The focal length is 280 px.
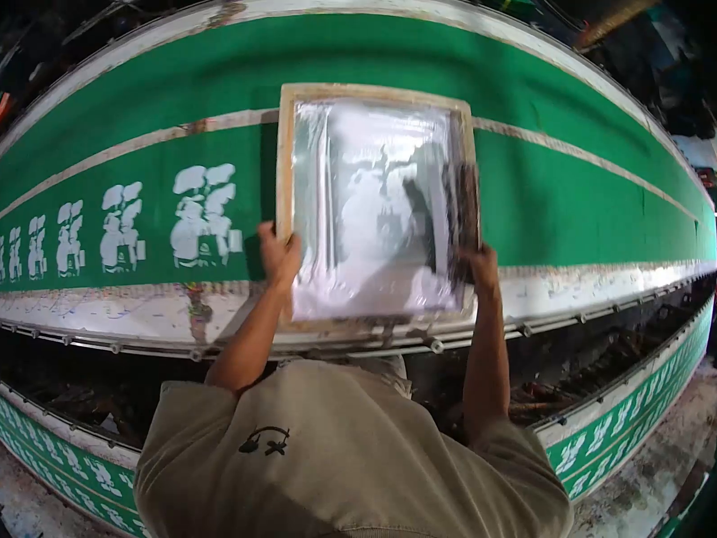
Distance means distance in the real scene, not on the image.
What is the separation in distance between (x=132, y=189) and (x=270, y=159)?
415 millimetres

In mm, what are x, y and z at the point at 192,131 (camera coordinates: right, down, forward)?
(-439, -377, 576)

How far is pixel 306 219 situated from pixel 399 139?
292 mm

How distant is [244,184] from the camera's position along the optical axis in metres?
0.600

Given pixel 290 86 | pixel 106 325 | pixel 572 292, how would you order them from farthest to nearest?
pixel 572 292
pixel 106 325
pixel 290 86

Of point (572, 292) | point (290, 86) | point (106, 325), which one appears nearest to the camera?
point (290, 86)

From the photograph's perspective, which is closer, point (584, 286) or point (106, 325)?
point (106, 325)

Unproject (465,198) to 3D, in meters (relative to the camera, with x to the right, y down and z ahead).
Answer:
(0.217, -0.142, 0.515)

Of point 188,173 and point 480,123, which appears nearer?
point 188,173

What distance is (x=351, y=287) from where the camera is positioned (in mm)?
617

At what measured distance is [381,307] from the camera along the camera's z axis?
63.1 cm

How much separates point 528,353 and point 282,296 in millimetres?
1712

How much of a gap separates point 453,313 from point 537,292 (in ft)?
1.052

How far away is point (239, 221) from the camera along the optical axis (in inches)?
23.84

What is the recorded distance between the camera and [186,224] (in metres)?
0.579

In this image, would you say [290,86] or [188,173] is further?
[188,173]

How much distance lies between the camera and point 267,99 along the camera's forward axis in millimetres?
593

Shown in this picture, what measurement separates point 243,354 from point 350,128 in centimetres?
52.3

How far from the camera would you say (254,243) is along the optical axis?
0.605 metres

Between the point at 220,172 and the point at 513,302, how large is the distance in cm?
86.3

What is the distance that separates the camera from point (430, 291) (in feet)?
2.135

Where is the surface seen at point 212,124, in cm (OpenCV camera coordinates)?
(-37.8, -38.8, 58.3)

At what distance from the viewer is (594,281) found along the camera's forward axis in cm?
74.6
